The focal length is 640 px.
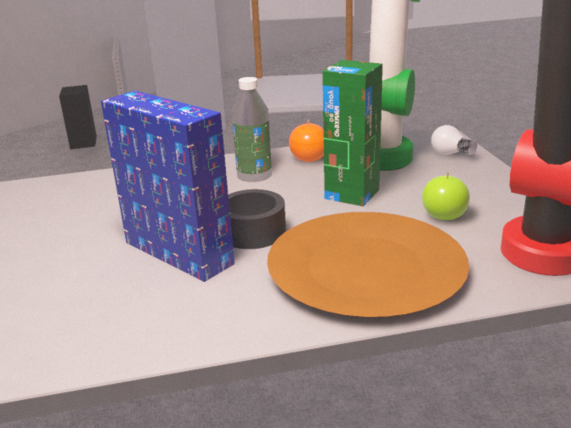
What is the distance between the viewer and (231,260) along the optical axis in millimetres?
870

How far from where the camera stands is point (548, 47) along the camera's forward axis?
69.6cm

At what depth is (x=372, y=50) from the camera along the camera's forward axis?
108.3cm

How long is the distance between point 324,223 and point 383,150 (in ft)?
0.828

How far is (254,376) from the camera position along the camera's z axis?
716 mm

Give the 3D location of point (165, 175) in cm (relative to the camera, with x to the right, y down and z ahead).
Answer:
(-15.2, -4.9, 80.8)

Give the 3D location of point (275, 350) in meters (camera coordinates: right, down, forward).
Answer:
(-0.011, 0.152, 0.714)

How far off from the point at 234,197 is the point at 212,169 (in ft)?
0.555

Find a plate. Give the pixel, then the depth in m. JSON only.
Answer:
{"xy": [368, 264], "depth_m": 0.857}

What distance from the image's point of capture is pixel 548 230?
0.817 meters

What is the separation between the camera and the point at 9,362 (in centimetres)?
71.3

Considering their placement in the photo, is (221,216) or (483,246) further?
(483,246)

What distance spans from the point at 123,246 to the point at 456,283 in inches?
18.54

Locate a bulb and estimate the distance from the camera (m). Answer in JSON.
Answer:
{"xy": [451, 141], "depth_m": 1.154}

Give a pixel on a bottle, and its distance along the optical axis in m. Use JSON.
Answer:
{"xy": [251, 133], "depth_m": 1.077}

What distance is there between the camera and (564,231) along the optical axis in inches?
32.10

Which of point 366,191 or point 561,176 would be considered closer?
point 561,176

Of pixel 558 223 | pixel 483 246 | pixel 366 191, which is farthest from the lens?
pixel 366 191

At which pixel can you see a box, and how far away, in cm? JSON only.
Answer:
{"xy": [171, 181], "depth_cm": 80.4}

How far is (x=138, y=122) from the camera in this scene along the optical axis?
804 mm

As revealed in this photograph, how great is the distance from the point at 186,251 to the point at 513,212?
1.633 feet
